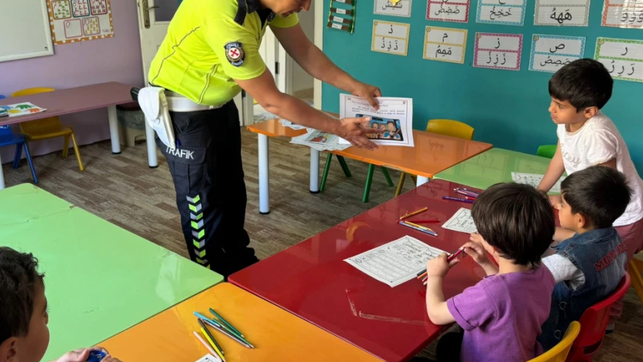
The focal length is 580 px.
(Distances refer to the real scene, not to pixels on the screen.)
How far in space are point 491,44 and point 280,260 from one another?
2.95 m

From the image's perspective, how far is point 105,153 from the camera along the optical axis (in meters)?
5.15

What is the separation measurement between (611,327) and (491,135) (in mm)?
1982

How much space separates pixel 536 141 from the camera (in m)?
4.13

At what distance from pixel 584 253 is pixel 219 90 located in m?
1.41

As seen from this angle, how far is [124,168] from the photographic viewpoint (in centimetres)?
476

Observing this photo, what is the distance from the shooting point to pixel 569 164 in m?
2.40

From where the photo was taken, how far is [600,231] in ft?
5.88

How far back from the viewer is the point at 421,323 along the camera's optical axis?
1534mm

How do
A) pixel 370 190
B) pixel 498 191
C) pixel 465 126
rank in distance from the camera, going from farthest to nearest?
pixel 370 190, pixel 465 126, pixel 498 191

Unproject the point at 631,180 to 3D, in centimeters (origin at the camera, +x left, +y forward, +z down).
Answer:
(-122, 234, 0)

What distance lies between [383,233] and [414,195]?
1.40 feet

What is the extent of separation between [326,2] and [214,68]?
9.85 feet

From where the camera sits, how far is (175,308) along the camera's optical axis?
1536 mm

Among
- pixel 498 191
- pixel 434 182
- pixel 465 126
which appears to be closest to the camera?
pixel 498 191

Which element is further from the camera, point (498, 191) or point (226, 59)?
point (226, 59)

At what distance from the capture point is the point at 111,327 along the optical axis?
57.6 inches

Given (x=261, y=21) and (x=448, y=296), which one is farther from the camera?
(x=261, y=21)

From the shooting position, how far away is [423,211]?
2.23m

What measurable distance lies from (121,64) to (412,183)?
292cm

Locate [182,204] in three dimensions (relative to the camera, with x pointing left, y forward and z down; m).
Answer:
(0.59, 2.48, 0.10)

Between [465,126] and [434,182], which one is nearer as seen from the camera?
[434,182]

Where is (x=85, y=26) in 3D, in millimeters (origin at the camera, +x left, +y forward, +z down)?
(2062, 5037, -1351)
